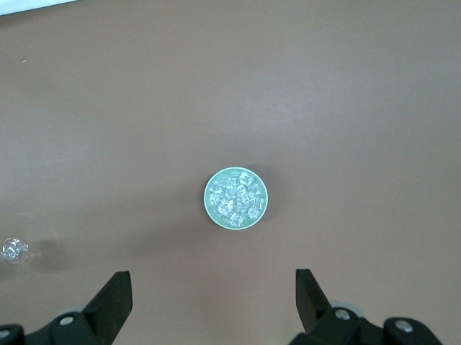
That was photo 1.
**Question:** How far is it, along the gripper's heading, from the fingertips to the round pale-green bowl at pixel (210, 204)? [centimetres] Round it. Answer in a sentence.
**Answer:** The forward offset of the round pale-green bowl at pixel (210, 204) from the gripper's fingertips along the tool axis is 43 centimeters.

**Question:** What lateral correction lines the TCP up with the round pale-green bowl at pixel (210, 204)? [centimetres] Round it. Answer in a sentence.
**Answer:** Seen from the wrist camera, the round pale-green bowl at pixel (210, 204) is offset from the fingertips by 3 centimeters to the left.

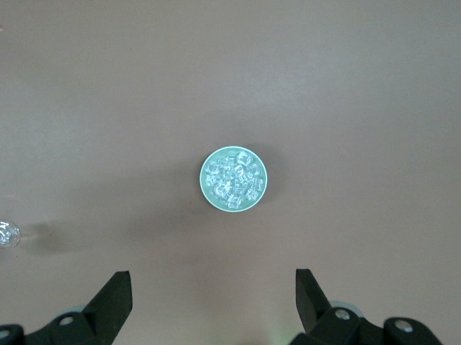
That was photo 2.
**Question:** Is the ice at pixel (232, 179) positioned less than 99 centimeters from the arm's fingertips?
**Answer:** Yes.

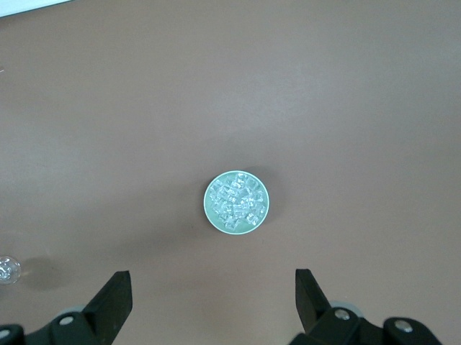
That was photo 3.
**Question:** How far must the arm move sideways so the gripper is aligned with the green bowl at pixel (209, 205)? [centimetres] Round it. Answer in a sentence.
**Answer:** Relative to the jaws, the side-to-side position of the green bowl at pixel (209, 205) is 3 centimeters to the left.

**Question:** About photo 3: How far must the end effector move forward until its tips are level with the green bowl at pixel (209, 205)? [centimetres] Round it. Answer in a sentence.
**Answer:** Measured along the approach axis, the fingertips are short of the green bowl at pixel (209, 205) by 42 centimeters.

